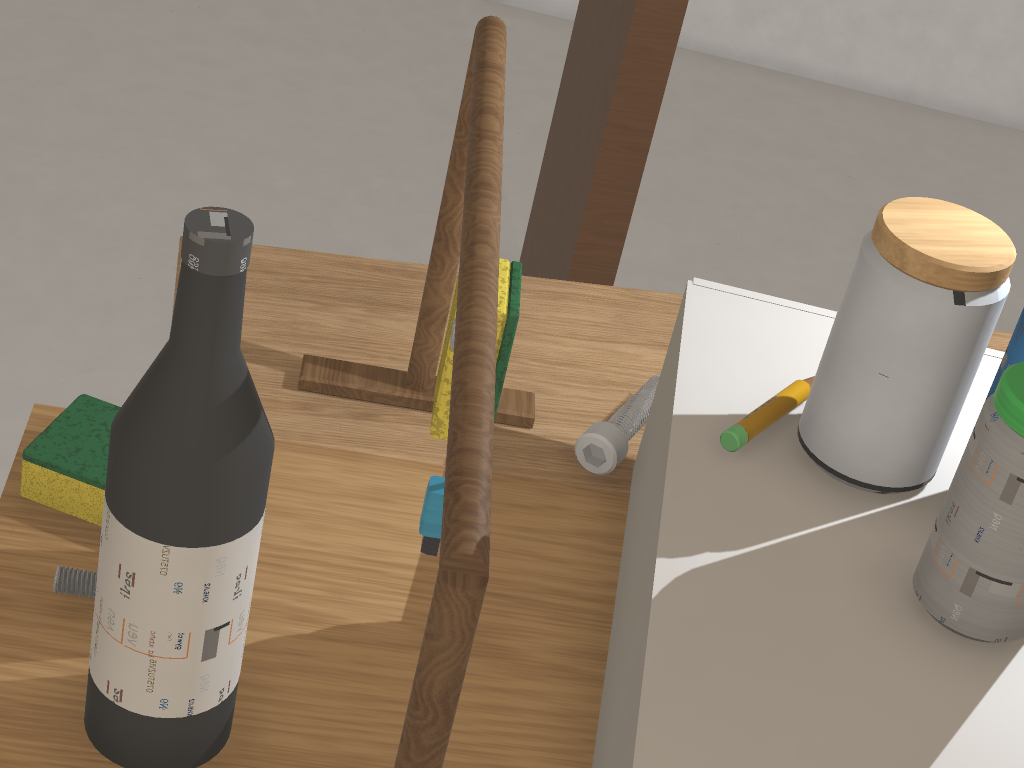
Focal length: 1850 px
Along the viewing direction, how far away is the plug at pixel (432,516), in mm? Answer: 793
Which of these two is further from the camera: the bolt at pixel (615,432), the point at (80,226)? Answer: point at (80,226)
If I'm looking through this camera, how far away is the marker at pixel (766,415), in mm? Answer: 1026
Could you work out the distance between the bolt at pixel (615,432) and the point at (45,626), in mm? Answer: 396
